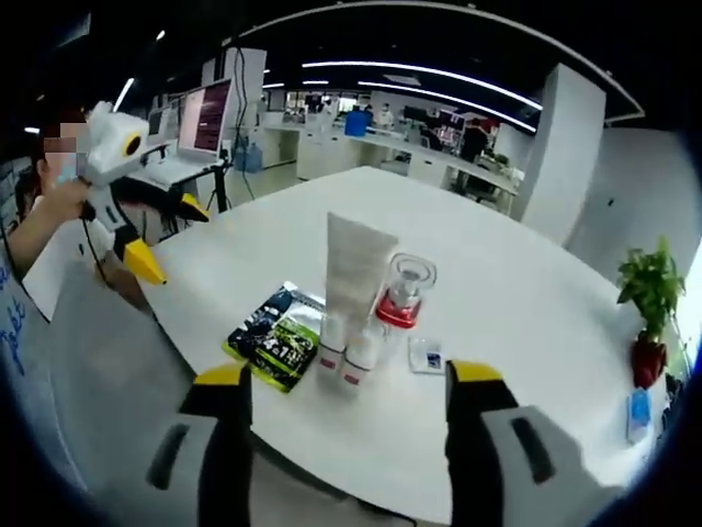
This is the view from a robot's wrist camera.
Could you estimate how far the tall white tube is from the camera? Give it in mm. Tell me briefly. Answer 'unknown' if you can't see it. Answer: The tall white tube sits about 190 millimetres away.
From the camera's point of view, is the surface at (261, 449) or the small packet at (426, 352) farther away? Tell me briefly. Answer 'unknown' if you can't see it. Answer: It's the small packet at (426, 352).
Give me the range from the camera to the surface at (532, 158). Give it in mm. Tell me briefly. Answer: Around 1880 millimetres.
